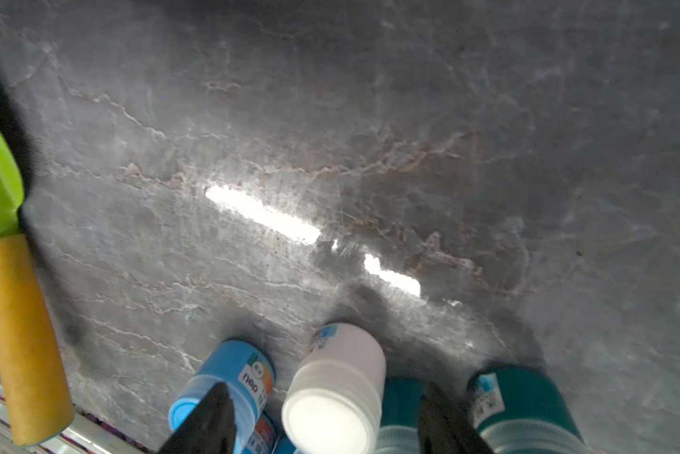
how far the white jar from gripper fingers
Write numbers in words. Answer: one centimetre
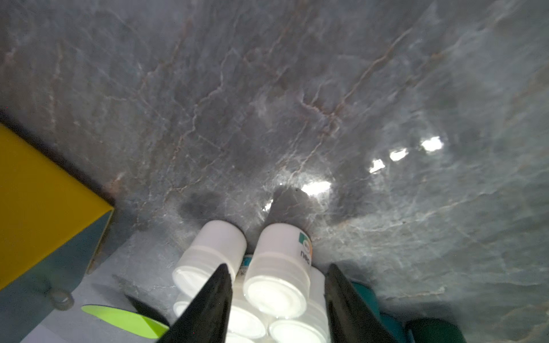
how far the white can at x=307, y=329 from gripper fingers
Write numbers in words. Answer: four centimetres
